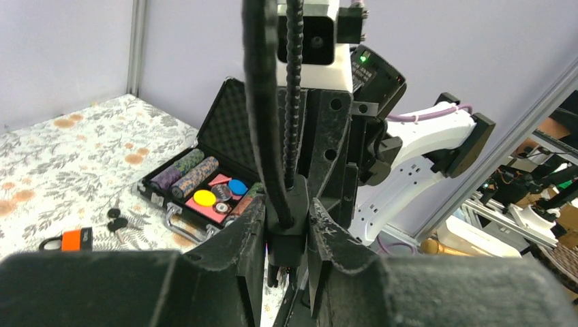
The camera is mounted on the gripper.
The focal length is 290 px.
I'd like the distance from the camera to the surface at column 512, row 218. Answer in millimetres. 1238
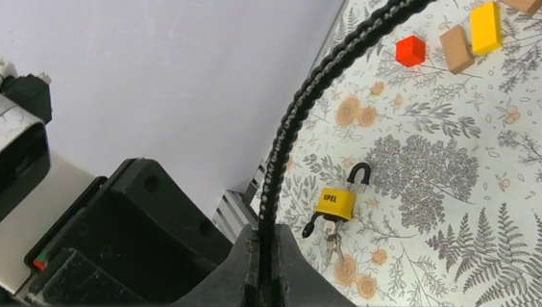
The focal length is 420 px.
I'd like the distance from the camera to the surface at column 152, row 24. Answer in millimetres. 644
